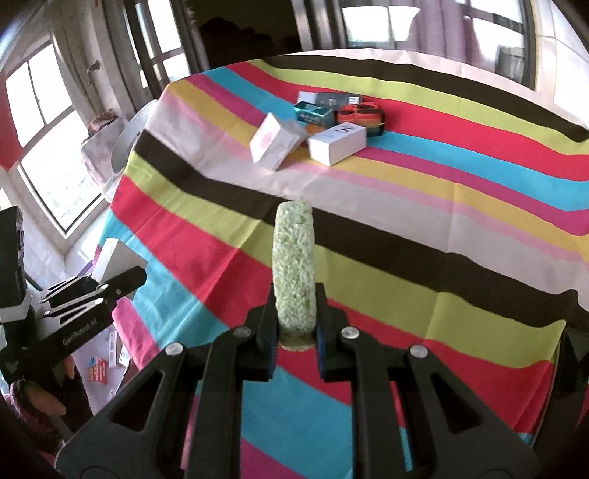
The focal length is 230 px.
Operator: Camera distance of the surface at (438, 214)?
Robot: 21.2 centimetres
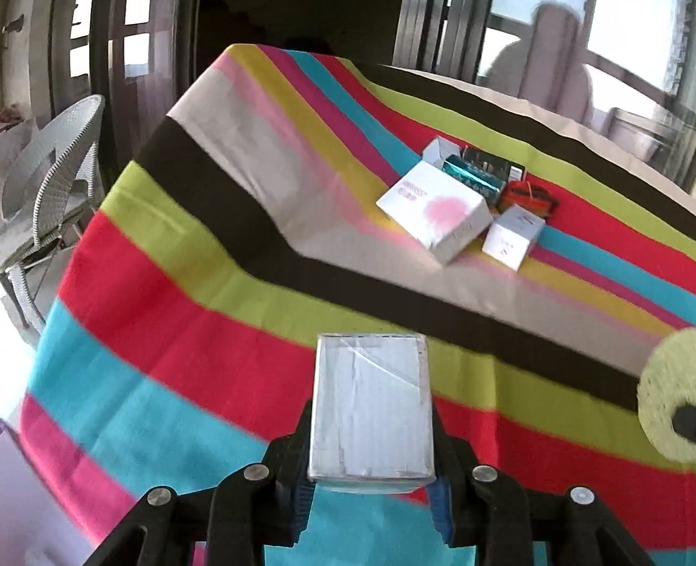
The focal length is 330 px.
Operator: Camera distance of the surface at (565, 215)?
Robot: 38.3 centimetres
